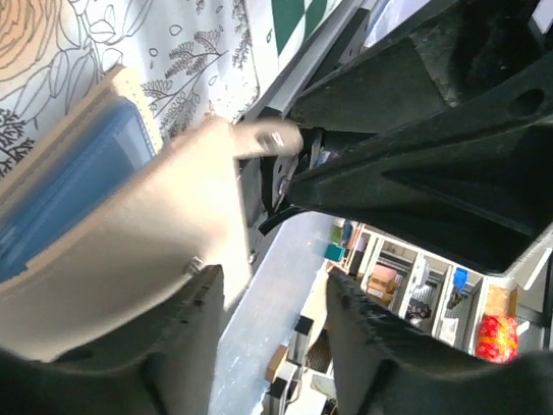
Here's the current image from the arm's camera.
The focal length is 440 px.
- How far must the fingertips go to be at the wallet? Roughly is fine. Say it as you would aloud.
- six centimetres
